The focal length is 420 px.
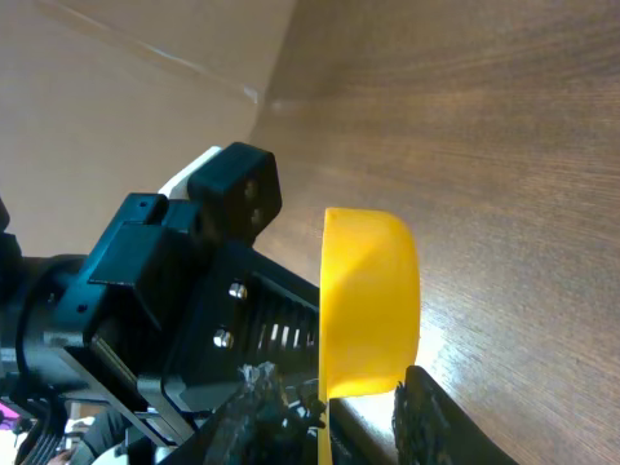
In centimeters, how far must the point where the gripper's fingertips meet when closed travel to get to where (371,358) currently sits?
2.8

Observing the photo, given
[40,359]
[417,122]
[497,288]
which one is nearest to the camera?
[40,359]

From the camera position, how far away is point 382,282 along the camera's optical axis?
0.12 m

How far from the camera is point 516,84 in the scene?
0.994 feet

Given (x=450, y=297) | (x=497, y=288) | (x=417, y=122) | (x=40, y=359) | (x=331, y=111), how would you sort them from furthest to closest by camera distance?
(x=331, y=111)
(x=417, y=122)
(x=450, y=297)
(x=497, y=288)
(x=40, y=359)

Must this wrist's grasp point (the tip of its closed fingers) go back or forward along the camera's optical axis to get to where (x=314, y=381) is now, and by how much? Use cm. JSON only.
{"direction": "forward", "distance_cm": 5.2}

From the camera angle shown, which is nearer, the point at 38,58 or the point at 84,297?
the point at 84,297

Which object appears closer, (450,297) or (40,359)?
(40,359)

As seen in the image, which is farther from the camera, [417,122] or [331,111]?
[331,111]

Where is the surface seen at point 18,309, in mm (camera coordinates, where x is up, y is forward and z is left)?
(-28, 158, 104)

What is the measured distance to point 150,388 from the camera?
0.14m

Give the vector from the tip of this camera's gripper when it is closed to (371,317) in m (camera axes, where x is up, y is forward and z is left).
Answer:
(0.010, 0.025, -0.010)

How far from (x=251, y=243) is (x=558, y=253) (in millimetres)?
184

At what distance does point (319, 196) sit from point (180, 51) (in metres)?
0.42

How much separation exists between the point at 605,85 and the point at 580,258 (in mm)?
110

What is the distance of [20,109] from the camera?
0.68 metres

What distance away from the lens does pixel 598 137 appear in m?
0.24

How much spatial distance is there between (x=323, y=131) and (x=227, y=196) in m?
0.38

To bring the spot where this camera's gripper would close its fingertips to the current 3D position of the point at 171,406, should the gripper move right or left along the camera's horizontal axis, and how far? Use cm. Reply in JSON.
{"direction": "left", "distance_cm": 5.4}

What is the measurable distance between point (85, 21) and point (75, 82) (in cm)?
9.5

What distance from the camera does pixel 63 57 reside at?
0.68 m

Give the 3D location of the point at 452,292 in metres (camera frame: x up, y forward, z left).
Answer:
(-0.045, 0.307, -0.108)

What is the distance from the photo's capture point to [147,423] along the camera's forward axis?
0.524 feet

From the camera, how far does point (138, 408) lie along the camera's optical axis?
153mm

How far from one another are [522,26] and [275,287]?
29.2cm

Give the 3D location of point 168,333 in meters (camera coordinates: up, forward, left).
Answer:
(-0.036, 0.151, 0.049)

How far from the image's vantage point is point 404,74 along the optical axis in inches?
17.02
